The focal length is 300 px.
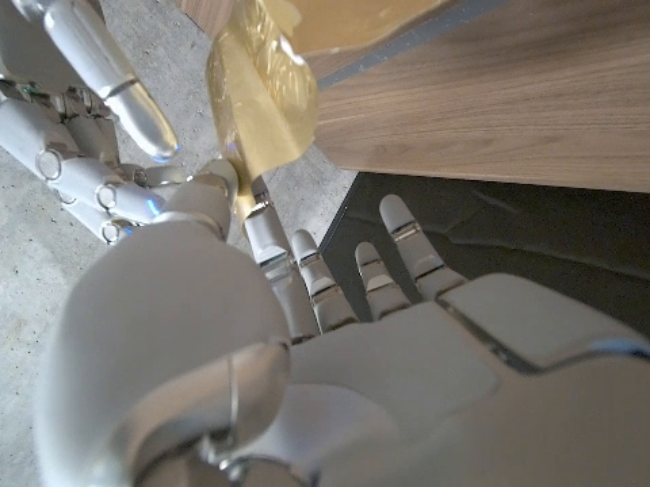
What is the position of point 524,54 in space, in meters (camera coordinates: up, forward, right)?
(0.165, 0.308, 0.189)

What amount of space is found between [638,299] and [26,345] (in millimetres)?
1079

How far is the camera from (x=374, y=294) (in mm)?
145

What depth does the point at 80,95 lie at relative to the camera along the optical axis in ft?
0.614

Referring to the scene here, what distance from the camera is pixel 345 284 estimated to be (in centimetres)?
71.0

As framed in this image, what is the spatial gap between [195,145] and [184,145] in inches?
0.97

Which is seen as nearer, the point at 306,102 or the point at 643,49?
the point at 306,102

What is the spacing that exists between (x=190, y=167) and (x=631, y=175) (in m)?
0.768

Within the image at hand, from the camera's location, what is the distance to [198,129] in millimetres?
713

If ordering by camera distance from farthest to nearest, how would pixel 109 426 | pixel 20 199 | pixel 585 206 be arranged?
pixel 20 199
pixel 585 206
pixel 109 426

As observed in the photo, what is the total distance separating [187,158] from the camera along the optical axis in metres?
0.719

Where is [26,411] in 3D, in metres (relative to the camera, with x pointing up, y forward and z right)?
(-0.383, 0.681, -0.737)

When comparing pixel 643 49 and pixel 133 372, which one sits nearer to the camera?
pixel 133 372

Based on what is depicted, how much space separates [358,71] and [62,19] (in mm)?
415

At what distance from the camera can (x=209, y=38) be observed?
2.232 ft

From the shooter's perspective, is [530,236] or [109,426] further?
[530,236]

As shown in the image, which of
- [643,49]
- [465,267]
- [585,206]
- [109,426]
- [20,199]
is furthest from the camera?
[20,199]

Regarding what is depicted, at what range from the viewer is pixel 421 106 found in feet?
1.484

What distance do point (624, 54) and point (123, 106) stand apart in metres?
0.363

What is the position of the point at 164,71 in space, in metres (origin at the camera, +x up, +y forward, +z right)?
(0.355, 0.659, -0.361)

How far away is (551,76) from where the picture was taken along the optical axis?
31.0cm

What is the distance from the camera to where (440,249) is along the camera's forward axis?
548mm

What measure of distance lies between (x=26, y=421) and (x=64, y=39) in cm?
97.7
